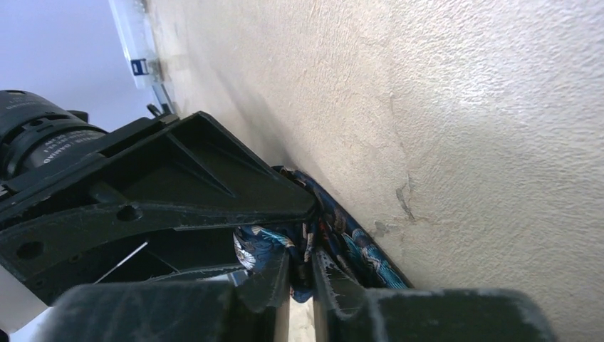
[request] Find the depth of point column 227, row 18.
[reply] 0.197 m
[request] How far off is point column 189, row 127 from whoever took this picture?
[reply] 0.160 m
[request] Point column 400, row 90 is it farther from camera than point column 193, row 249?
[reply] No
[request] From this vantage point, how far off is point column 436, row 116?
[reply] 0.084 m
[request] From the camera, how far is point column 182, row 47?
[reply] 0.340 m
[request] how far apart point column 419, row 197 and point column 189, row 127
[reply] 0.120 m
